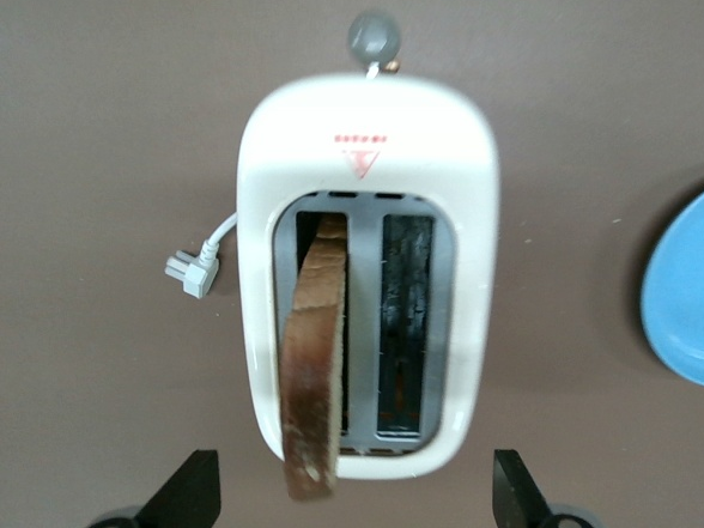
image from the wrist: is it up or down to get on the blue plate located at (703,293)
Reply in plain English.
That's a move up.

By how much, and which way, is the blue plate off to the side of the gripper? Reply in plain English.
Approximately 28.0 cm right.

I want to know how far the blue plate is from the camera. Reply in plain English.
Roughly 39.2 cm from the viewpoint.

